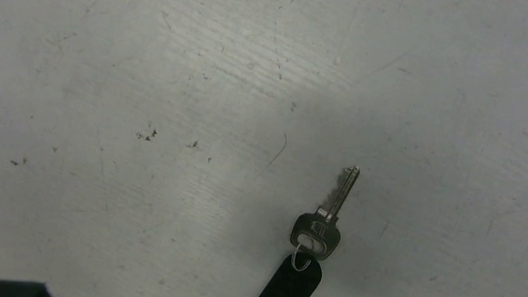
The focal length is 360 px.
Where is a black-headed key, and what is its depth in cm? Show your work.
Position in the image: (315, 237)
Endpoints: (306, 252), (353, 166)
Span in the image = √((353 - 306)² + (252 - 166)²) = 98 px
Real span ≈ 5.0 cm
Depth = focal length · real span / span in the image = 360 · 5.0 / 98 = 18.4 cm
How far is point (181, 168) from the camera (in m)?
0.187
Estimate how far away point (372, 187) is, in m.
0.177
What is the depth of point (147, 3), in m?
0.178
